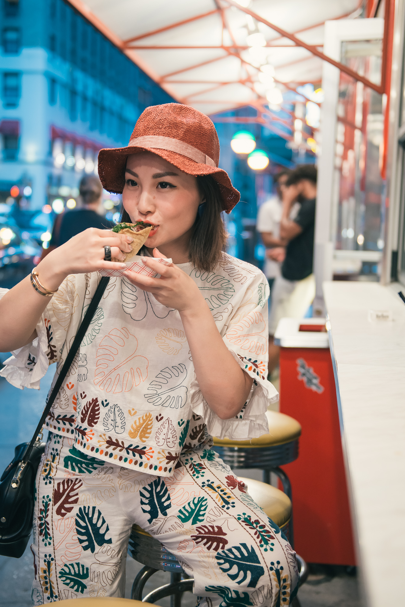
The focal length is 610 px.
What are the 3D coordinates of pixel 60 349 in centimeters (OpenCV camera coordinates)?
(-39, 13, 166)

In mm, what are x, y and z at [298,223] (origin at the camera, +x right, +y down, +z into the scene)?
(834, -697, 5331)

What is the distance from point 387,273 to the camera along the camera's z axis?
4.13m

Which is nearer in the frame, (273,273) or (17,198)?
(273,273)

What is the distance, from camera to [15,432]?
4740mm

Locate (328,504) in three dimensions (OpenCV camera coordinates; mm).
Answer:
(590, 937, 2827)

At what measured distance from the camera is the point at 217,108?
11.5m

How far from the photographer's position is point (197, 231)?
1.77 m

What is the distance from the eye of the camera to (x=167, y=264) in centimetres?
139

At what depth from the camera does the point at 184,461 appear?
160cm

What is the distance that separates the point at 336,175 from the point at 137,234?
3457 millimetres

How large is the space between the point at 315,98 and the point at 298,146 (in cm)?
492

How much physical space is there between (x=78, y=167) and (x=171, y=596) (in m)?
20.5

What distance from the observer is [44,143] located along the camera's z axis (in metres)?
18.6

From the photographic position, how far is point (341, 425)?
1296mm

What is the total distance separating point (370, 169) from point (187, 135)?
5.52 meters

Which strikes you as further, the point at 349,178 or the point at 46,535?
the point at 349,178

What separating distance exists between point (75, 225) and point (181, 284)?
371 cm

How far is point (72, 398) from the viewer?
1597 mm

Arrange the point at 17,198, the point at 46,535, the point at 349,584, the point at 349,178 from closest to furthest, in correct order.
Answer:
the point at 46,535, the point at 349,584, the point at 349,178, the point at 17,198

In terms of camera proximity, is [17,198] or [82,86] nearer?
[17,198]

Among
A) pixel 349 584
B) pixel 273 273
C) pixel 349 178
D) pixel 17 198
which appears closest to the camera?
pixel 349 584

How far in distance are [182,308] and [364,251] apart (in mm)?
4307
